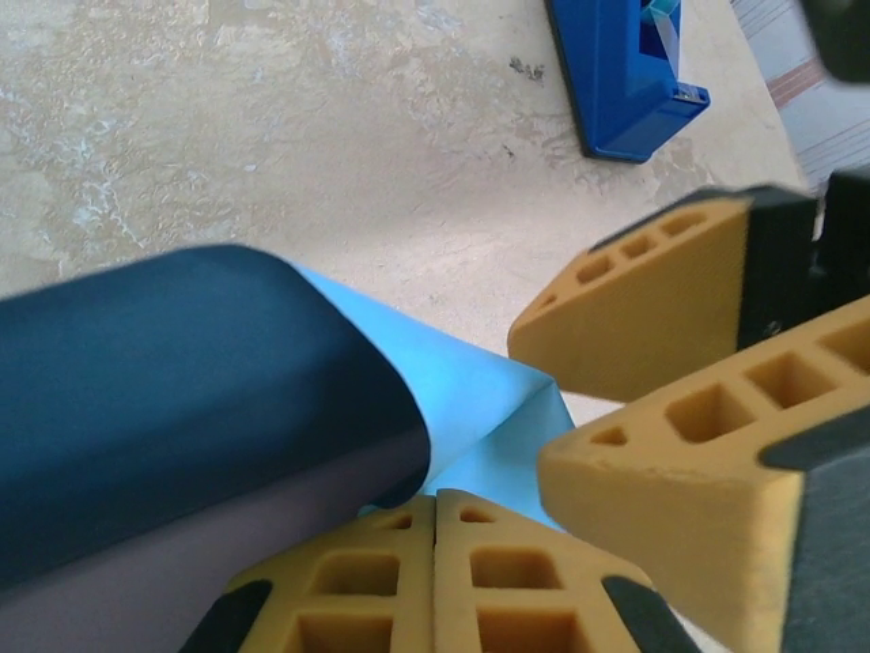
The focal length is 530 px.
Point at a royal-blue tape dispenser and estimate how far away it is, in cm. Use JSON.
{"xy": [619, 75], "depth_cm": 34.1}
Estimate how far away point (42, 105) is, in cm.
22.0
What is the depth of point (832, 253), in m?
0.119
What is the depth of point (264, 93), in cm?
26.9
